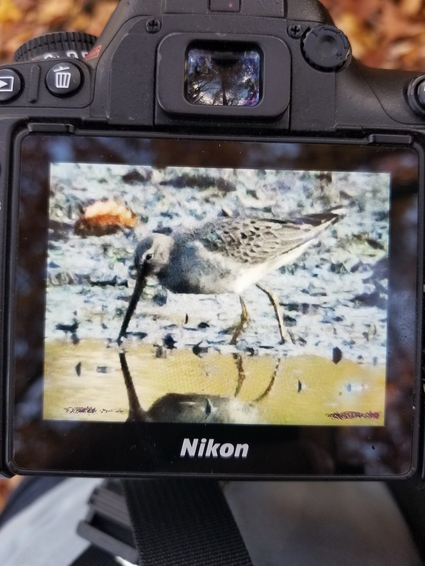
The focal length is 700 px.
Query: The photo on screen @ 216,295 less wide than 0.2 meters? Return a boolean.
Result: true
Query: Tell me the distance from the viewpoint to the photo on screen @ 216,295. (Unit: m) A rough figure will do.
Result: 0.13
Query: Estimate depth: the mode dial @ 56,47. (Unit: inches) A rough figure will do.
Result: 5
